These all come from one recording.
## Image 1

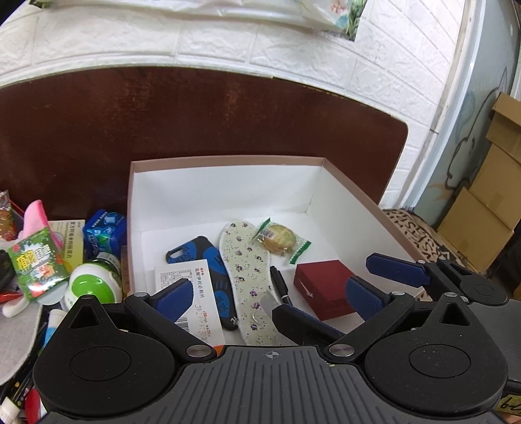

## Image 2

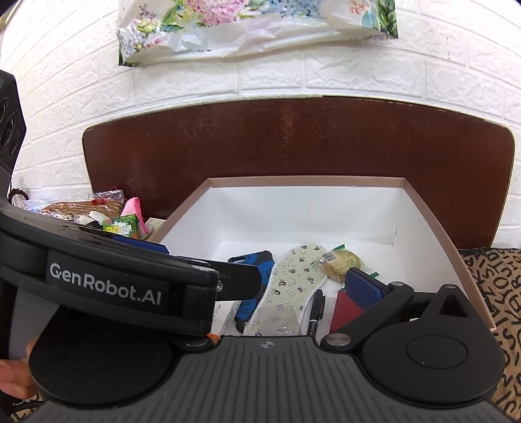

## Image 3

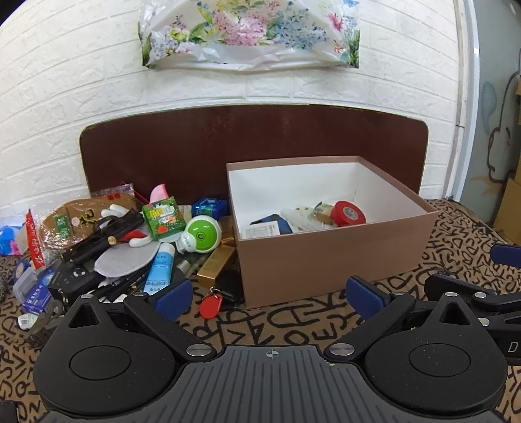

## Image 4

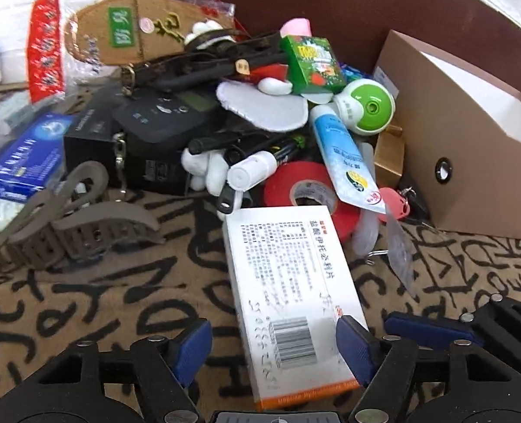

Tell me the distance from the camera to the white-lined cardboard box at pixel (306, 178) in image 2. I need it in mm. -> Around 347 millimeters.
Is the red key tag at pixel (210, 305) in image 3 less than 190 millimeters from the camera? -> Nope.
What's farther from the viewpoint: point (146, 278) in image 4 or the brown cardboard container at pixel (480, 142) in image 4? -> That would be the brown cardboard container at pixel (480, 142) in image 4.
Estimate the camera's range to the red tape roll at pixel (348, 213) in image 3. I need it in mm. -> I'd say 473 millimeters.
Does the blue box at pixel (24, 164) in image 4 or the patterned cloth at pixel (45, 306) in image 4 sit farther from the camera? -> My answer is the blue box.
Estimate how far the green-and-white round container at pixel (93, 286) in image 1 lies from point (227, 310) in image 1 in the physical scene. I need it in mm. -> Around 152 millimeters, point to point.
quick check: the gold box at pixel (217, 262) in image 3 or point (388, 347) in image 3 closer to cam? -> Going with point (388, 347) in image 3.
